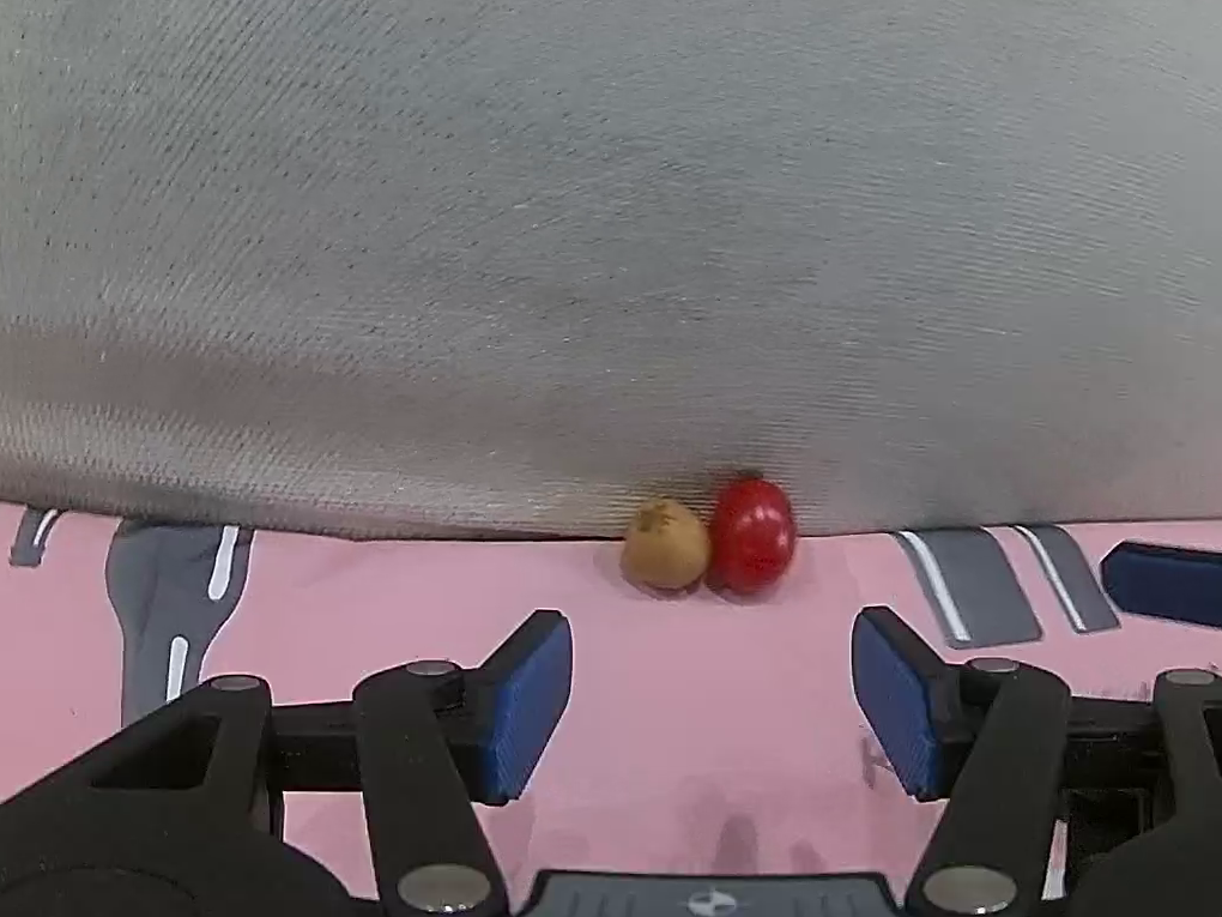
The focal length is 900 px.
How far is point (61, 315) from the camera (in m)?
0.199
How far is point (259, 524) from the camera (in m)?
0.246
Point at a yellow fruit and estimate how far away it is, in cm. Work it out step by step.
Location: (669, 548)
Edge pixels: (654, 588), (682, 504)
Size in the image = √((682 − 654)² + (588 − 504)²) = 89 px
Physical size ≈ 2.7 cm
Distance from the camera = focal length × physical size ÷ size in the image = 900 × 2.7 ÷ 89 = 27.3 cm
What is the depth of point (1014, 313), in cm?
28.4
